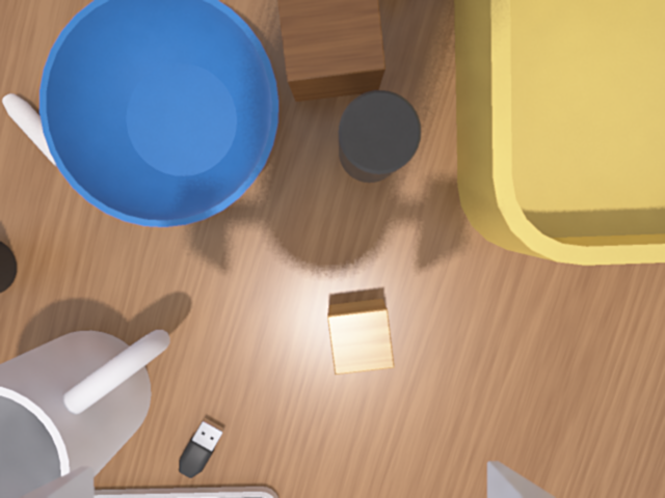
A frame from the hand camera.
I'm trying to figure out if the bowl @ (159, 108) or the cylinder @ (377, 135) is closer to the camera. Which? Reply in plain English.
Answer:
The cylinder is nearer the lens.
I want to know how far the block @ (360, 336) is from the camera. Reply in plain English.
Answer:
Roughly 237 mm from the viewpoint.
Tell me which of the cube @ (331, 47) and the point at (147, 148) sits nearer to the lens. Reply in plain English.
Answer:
The cube @ (331, 47) is closest.
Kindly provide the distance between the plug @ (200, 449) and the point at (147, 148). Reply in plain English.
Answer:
158 mm or so.
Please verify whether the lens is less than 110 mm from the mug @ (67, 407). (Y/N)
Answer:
N
